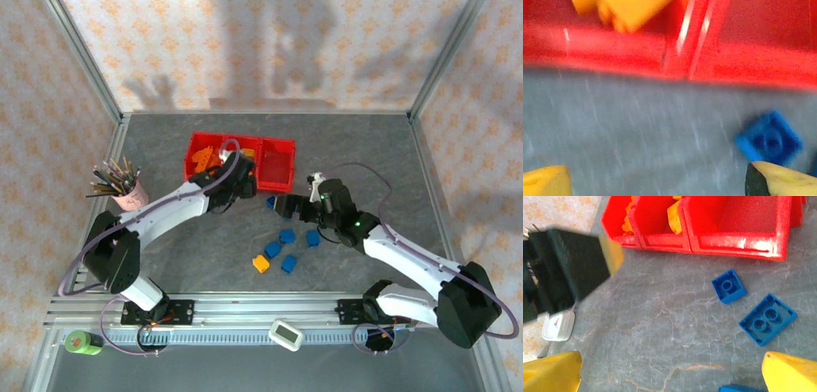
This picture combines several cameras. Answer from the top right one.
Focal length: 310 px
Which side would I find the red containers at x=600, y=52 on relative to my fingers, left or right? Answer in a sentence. From the hand's current position, the red containers at x=600, y=52 is to the left.
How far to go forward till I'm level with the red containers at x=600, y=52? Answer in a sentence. Moving straight along its axis, the tool tip reaches the level of the red containers at x=600, y=52 after 10.5 centimetres.
